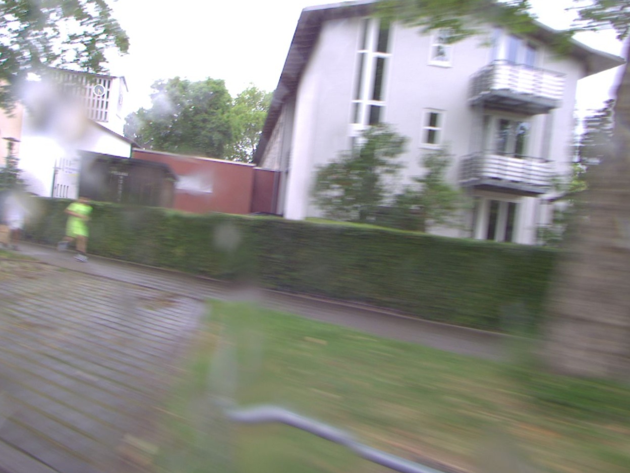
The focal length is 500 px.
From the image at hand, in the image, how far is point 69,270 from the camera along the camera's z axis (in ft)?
33.8

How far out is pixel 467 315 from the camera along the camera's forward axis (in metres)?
8.81

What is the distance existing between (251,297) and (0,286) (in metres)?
4.22

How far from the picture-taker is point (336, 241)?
387 inches

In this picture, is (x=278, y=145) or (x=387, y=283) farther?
(x=278, y=145)

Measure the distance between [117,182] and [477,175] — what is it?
1204cm

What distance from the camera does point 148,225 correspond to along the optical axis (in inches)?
488

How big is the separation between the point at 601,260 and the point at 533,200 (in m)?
15.3

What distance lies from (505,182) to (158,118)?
37325 mm

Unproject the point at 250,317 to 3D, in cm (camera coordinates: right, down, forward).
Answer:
(-95, 114, 721)

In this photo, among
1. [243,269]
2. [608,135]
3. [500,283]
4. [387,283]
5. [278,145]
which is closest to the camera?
[608,135]

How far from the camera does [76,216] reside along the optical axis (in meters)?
11.7

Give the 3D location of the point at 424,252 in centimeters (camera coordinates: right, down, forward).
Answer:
(195, 28, 907)

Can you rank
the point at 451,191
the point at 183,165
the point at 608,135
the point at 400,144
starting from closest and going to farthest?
the point at 608,135
the point at 400,144
the point at 451,191
the point at 183,165

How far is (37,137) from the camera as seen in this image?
5295 cm

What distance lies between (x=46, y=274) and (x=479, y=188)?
13648mm

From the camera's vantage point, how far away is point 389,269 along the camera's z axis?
9.37 meters

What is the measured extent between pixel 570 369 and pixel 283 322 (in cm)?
366

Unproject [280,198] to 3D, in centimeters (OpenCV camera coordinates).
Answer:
(-194, -207, 2779)

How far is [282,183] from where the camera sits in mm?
27797

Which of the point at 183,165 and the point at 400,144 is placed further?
the point at 183,165

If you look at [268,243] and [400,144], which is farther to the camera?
[400,144]

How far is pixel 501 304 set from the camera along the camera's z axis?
8.40m
